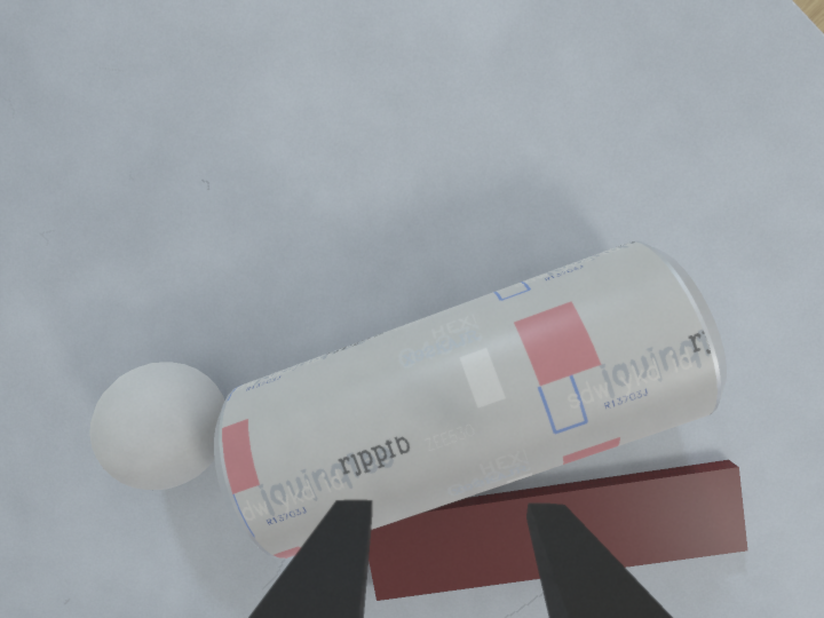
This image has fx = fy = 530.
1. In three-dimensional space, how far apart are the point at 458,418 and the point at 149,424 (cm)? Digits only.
8.9
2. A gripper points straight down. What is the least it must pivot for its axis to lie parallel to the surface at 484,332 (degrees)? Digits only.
41
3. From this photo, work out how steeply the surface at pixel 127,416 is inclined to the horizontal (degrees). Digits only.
25
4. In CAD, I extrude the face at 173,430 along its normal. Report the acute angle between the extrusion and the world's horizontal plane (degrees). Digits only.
53
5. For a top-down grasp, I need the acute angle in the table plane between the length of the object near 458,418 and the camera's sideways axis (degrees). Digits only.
21
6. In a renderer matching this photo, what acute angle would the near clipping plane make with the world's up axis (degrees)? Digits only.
83
